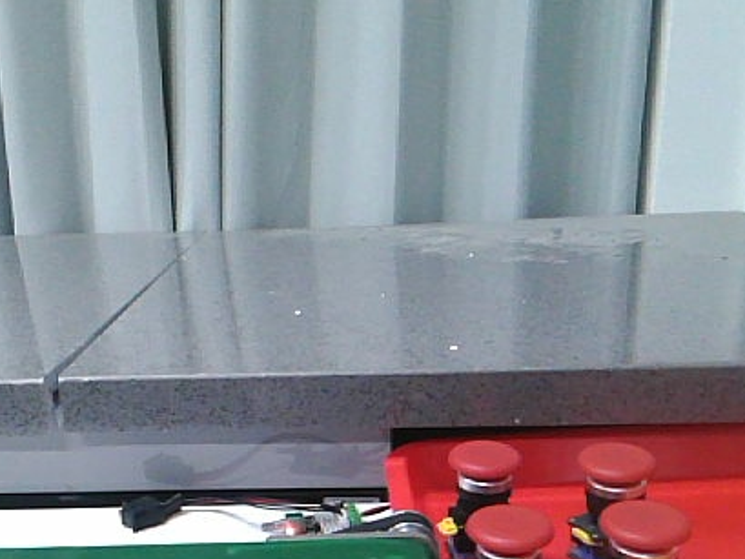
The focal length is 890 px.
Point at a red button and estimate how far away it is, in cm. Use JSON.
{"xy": [507, 530], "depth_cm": 40.0}
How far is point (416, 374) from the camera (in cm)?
56.5
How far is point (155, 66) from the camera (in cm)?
112.3
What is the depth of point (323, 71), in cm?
115.2
